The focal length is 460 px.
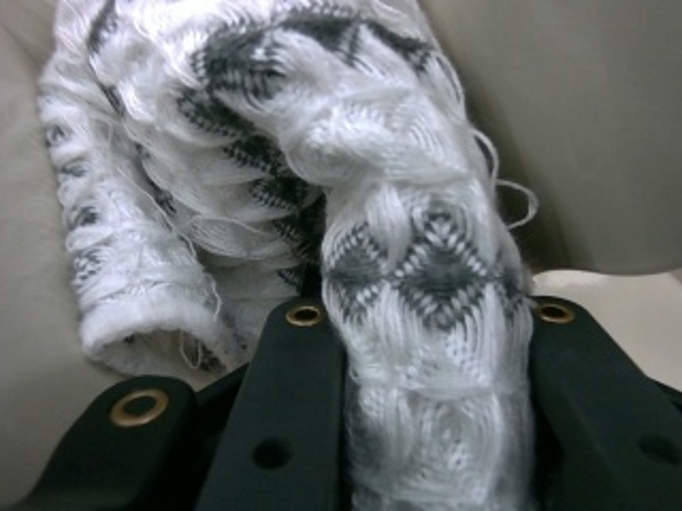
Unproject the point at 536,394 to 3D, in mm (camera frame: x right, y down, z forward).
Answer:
(29, 21, 68)

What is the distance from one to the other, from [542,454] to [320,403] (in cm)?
3.5

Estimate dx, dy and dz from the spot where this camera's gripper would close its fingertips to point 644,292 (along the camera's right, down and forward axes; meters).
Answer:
(0.080, 0.006, 0.030)

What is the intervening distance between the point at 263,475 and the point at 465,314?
3.5 cm

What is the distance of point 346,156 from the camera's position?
7.4 cm

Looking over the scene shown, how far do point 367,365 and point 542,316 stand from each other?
0.033 metres

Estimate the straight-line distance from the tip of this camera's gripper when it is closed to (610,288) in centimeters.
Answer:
7.4

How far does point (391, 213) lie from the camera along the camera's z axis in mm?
71

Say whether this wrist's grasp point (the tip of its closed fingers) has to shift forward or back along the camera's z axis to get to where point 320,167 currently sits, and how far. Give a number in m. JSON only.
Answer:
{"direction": "back", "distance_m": 0.034}

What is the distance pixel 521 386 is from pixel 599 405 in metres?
0.012

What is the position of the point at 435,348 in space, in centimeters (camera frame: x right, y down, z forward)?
(1.4, 1.3, 6.6)

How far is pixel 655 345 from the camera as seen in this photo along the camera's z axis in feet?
0.435

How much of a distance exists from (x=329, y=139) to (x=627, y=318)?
119mm

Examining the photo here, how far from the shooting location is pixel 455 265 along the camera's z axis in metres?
0.069

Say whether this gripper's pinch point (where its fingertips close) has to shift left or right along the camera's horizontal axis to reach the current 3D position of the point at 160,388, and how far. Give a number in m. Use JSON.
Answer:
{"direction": "left", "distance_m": 0.044}

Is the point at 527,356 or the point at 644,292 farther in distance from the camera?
the point at 644,292

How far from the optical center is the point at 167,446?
0.192ft

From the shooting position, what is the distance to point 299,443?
0.180 ft

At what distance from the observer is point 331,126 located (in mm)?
74

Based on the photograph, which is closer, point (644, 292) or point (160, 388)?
point (160, 388)

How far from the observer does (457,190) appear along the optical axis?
72 millimetres

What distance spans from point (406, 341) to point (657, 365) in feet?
0.347

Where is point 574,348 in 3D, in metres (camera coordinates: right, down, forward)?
(0.036, 0.014, 0.069)

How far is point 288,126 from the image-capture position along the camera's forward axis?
0.255 feet

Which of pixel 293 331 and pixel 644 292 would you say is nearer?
pixel 293 331
